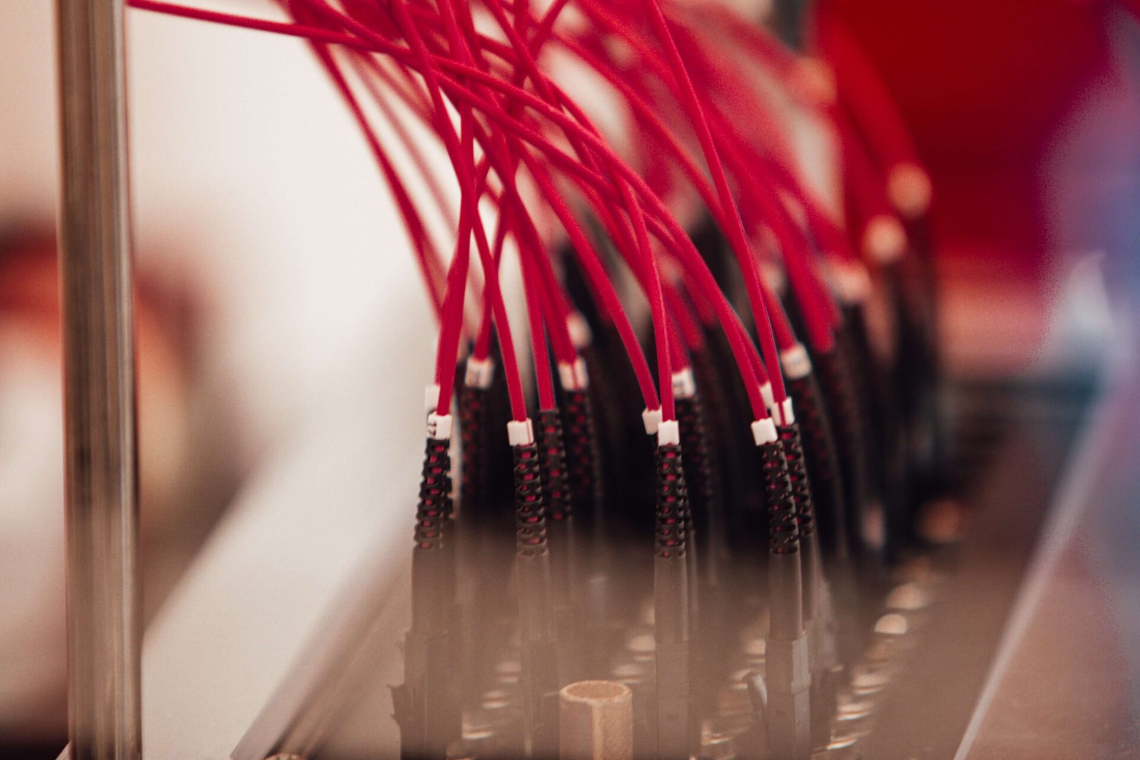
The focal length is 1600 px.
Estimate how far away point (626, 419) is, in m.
0.300
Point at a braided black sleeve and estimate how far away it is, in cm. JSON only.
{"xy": [696, 459], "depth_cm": 25.5}
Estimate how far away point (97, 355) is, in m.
0.203
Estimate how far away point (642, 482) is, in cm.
29.6
